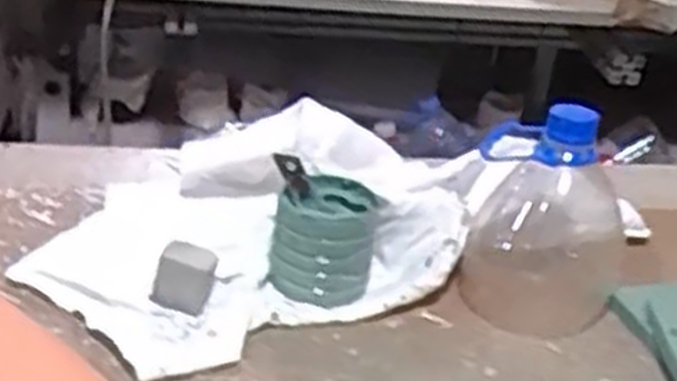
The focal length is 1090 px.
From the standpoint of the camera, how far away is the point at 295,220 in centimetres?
68.3

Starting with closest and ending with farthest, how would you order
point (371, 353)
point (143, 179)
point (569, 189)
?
point (371, 353) < point (569, 189) < point (143, 179)

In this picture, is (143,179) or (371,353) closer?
(371,353)

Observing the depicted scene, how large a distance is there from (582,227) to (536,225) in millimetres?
34

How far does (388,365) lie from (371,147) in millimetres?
184

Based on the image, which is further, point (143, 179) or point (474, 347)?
point (143, 179)

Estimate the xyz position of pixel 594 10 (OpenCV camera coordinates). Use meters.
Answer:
(0.344, -0.242, 1.469)

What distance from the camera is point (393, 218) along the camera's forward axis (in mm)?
722

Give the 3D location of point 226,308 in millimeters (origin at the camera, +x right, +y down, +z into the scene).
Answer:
(-69, 72, 669)

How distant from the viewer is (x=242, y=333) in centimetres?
66.7

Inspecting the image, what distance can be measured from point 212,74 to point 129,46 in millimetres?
163

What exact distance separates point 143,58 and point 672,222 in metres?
1.249

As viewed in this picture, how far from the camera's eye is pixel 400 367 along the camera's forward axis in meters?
0.658

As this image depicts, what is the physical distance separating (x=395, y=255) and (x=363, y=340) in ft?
0.288

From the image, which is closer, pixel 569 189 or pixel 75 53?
pixel 569 189

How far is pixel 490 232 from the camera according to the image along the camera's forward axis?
2.501 feet

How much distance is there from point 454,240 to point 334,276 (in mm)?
86

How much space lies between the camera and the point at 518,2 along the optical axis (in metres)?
1.450

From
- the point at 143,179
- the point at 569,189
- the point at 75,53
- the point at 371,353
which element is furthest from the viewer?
the point at 75,53

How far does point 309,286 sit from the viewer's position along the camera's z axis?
69.8 cm

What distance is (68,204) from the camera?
2.600 ft

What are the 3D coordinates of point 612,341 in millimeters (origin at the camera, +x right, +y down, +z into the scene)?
(178, 98, 709)

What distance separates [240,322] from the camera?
26.33 inches
